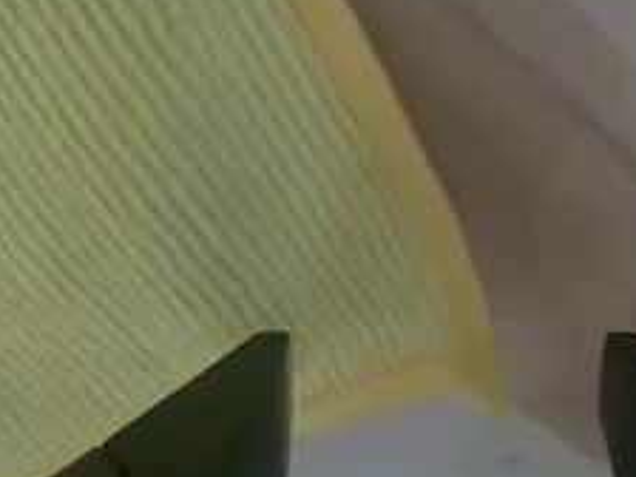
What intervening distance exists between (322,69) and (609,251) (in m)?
0.045

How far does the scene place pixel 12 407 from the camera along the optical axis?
0.123m

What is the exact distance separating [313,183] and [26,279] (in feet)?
0.120

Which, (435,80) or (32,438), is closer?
(435,80)

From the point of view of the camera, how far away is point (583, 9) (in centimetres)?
9.9

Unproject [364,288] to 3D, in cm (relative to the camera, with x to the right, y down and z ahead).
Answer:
(0.6, 0.6, 11.5)

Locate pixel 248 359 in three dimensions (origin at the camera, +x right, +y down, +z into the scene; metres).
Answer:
(-0.007, 0.012, 0.096)

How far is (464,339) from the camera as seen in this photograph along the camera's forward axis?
12.0 cm

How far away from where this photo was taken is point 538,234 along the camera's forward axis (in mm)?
114

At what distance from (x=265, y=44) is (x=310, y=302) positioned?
34 millimetres

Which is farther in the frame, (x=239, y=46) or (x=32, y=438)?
(x=32, y=438)

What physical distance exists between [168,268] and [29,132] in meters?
0.023

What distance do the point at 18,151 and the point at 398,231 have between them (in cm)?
4.4

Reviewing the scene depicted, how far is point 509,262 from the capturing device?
4.58 inches

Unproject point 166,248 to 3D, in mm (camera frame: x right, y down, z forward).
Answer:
(-18, 1, 111)

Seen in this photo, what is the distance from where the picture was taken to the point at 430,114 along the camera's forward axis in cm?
10.5

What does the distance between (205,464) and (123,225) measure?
0.143ft

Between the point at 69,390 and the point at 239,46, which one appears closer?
the point at 239,46

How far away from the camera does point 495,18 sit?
0.324 ft

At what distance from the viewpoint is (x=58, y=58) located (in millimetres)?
98

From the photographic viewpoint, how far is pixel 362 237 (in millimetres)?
111
